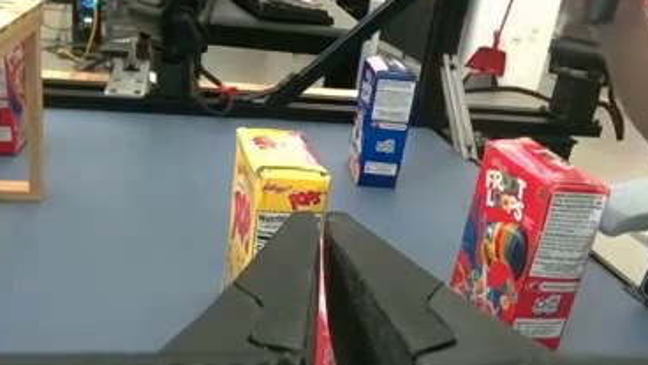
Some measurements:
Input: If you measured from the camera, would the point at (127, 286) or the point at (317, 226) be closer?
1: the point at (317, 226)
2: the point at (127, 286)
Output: 1
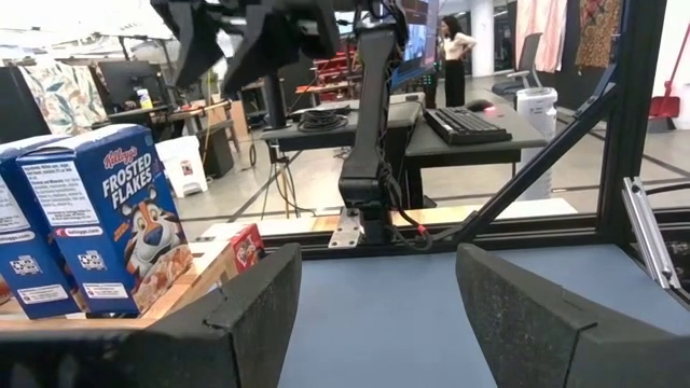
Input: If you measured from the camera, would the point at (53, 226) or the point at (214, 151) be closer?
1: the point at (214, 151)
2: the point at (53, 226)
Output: 2
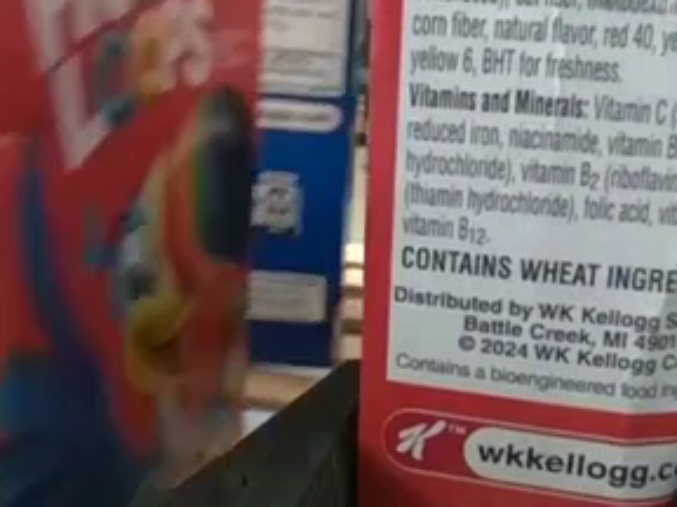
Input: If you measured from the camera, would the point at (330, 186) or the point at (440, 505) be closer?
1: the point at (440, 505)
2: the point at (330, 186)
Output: 1
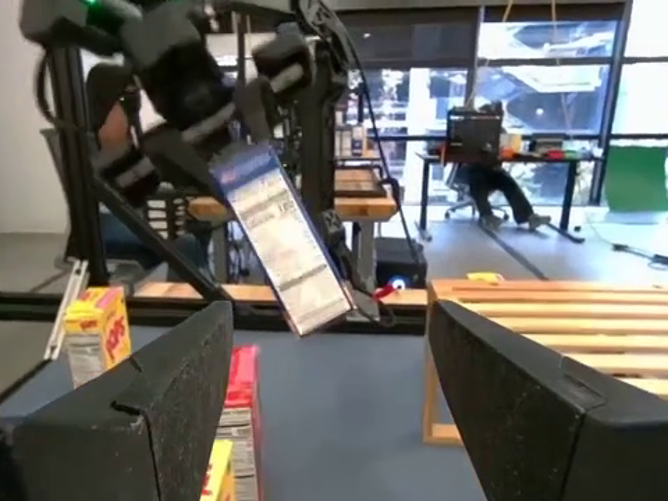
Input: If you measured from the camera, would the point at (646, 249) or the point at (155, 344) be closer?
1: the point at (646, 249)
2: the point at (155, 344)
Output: 2
